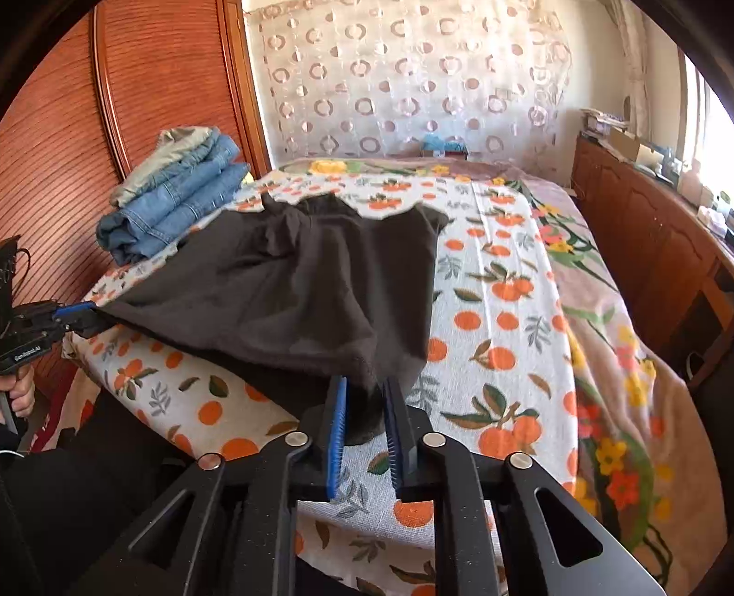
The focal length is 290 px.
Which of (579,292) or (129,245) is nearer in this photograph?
(129,245)

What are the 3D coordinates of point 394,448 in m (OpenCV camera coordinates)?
(0.008, 0.044, 0.075)

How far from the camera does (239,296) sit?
23.4 cm

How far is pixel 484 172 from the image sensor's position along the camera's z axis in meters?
1.187

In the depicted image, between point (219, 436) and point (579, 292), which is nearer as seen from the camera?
point (219, 436)

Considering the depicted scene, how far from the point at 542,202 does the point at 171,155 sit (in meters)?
1.217

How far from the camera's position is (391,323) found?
0.190 meters

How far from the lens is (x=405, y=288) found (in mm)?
215

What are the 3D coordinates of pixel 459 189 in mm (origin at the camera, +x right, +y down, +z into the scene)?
(138, -164, 393)

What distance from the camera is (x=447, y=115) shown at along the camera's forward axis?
169.3 cm

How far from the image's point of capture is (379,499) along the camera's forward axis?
0.118 metres

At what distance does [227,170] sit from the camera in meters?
0.435

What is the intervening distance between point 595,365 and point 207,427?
632mm

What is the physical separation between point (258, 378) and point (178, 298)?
0.442 feet

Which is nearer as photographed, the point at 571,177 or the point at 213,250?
the point at 213,250

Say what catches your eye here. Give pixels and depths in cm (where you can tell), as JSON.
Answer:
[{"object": "floral blanket", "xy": [621, 368]}, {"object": "pants", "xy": [297, 285], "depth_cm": 22.8}, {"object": "wooden wardrobe", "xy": [135, 90]}]

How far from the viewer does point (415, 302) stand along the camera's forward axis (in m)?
0.202

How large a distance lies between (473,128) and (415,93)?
1.565 feet
